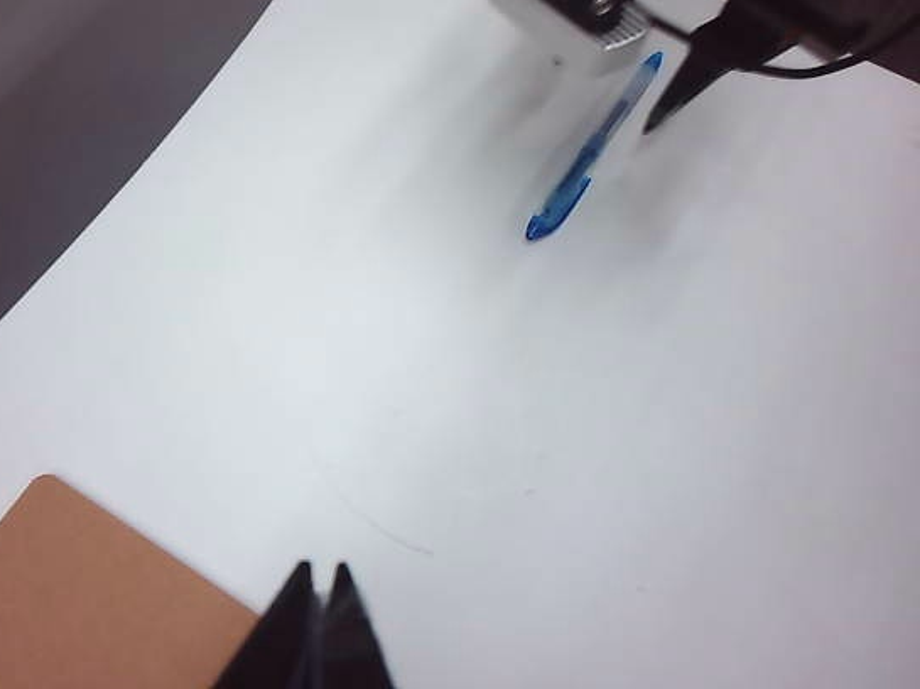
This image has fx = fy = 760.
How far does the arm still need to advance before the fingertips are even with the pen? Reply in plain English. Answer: The gripper's remaining advance to be level with the pen is 12.7 inches.
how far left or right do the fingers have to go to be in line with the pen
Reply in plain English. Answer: I need to move sideways to line up with the pen, and the move is 3.9 inches to the right.
